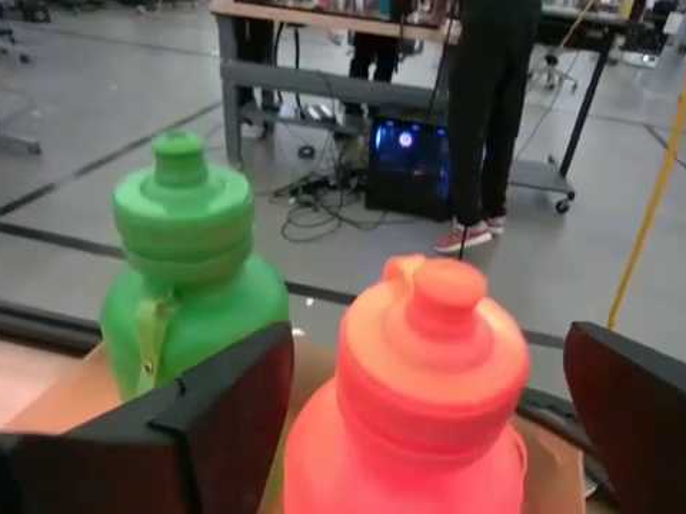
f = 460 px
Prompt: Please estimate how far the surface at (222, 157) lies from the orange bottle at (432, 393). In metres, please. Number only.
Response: 2.75

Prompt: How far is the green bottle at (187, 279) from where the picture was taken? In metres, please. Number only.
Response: 0.17

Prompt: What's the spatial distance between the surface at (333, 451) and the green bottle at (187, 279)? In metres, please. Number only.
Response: 0.08

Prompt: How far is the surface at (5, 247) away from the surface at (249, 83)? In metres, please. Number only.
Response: 1.23

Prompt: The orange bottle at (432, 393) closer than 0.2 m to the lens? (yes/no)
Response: yes

